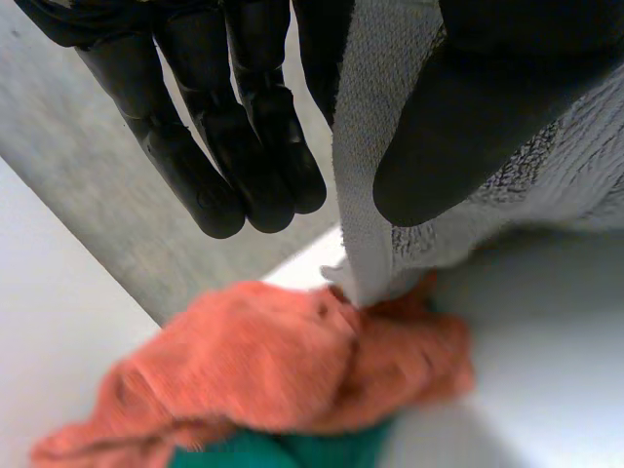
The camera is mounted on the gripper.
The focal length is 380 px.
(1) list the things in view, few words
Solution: black robot hand, grey cloth, orange cloth, green cloth, white surface, grey floor
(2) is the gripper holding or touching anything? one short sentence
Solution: The black robot hand is holding a grey cloth.
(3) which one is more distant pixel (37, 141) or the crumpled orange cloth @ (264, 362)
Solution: pixel (37, 141)
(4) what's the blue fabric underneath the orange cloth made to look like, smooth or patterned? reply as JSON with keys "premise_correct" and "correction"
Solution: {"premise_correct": false, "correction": "the fabric under the orange cloth is green, not blue"}
